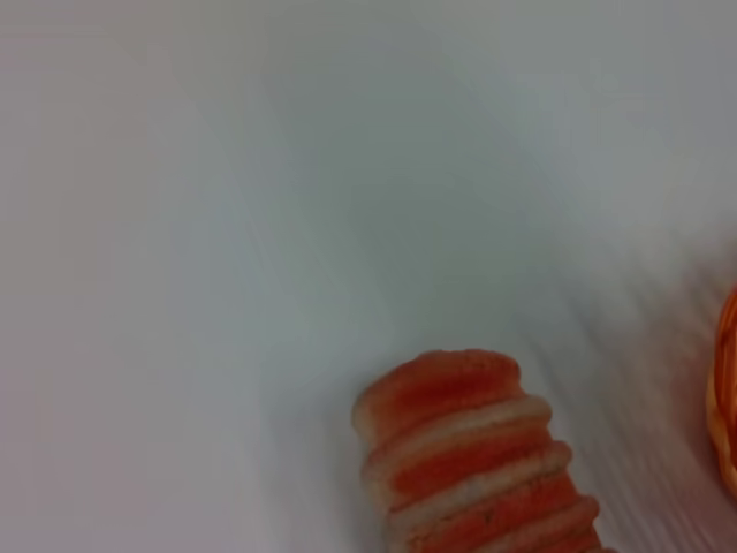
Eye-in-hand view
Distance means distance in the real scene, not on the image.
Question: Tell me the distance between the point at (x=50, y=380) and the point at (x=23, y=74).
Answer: approx. 11.6 cm

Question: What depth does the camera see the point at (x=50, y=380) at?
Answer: approx. 21.0 cm

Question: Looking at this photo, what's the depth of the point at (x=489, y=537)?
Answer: approx. 17.8 cm

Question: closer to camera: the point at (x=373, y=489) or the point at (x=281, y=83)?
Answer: the point at (x=373, y=489)

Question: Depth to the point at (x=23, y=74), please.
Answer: approx. 25.4 cm

